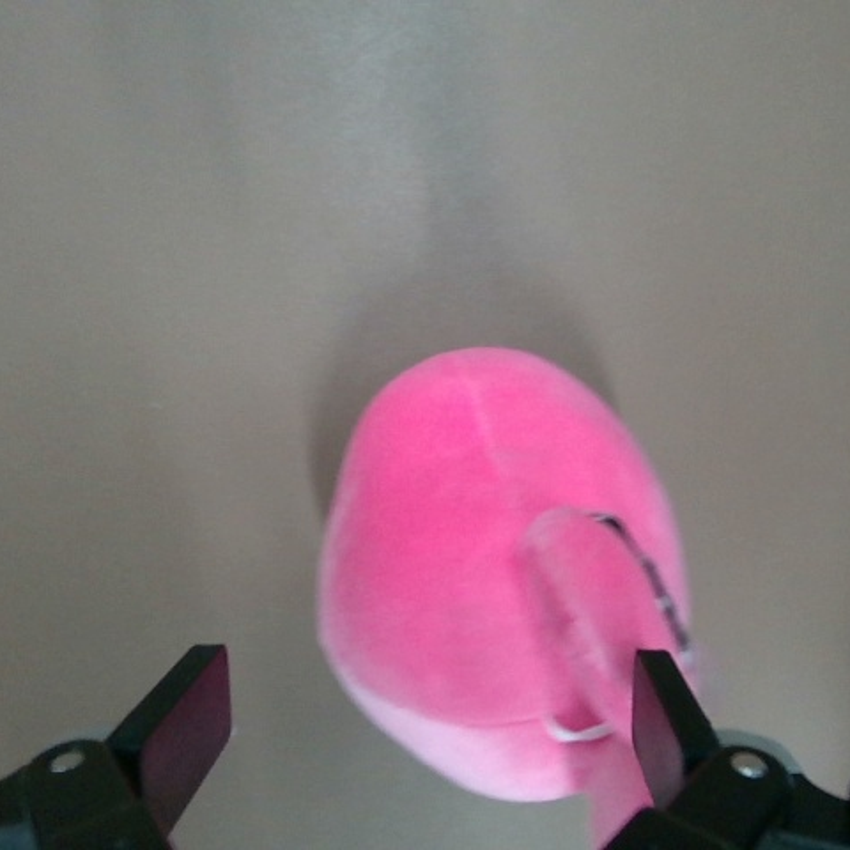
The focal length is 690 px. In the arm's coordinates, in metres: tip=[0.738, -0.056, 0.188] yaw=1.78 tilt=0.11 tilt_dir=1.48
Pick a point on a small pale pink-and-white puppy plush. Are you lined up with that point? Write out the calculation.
Small pale pink-and-white puppy plush: at (489, 601)
Where the gripper would land: (427, 622)
Offset right in the image ≈ 0.018 m
Offset up in the image ≈ 0.008 m
Image right, in the arm's axes = (cos(yaw), sin(yaw)) = (cos(1.78), sin(1.78)) = (-0.208, 0.978)
Image up, in the arm's axes = (-sin(yaw), cos(yaw)) = (-0.978, -0.208)
Move = offset right × image right + offset up × image up = 0.018 × (-0.208, 0.978) + 0.008 × (-0.978, -0.208) = (-0.012, 0.016) m
Goal = tip + move = (0.738, -0.056) + (-0.012, 0.016) = (0.726, -0.040) m
Length of the move = √((-0.012)² + 0.016²) = 0.02000 m
Lined up (within 0.02 m)? 0.02000 ≥ 0.02, so no
